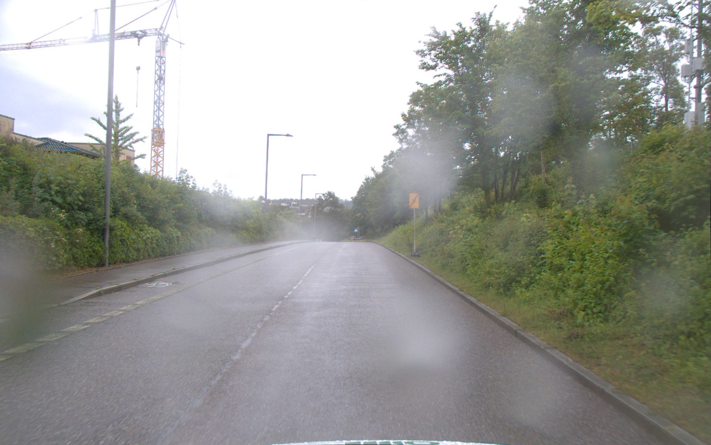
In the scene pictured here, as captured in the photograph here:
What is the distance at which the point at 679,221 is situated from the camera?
918 cm

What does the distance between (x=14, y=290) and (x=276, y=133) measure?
3613 centimetres

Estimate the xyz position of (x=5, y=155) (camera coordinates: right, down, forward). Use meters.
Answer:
(-8.58, -1.46, 14.42)

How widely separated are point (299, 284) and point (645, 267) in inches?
321

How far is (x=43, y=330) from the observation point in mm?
8107

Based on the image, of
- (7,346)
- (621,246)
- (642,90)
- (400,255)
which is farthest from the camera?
(400,255)

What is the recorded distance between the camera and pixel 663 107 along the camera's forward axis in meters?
54.6

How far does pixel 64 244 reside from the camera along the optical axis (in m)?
14.4

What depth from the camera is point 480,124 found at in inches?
912

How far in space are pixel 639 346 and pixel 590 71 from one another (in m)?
9.66

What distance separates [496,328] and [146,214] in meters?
16.6

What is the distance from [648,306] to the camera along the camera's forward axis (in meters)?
7.07

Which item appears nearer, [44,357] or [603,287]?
[44,357]

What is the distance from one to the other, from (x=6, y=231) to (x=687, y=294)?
482 inches

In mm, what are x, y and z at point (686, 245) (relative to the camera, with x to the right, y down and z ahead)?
(4134, 326, 7597)

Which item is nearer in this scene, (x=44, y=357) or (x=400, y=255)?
(x=44, y=357)

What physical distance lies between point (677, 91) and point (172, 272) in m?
50.7

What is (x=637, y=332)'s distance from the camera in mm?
6789

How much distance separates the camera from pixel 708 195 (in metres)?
8.33

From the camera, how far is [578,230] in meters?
11.2

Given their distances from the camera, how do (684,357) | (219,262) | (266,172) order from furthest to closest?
(266,172) > (219,262) > (684,357)

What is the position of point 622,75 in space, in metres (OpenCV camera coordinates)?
(6.71, -3.50, 15.38)

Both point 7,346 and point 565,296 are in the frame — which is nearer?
point 7,346
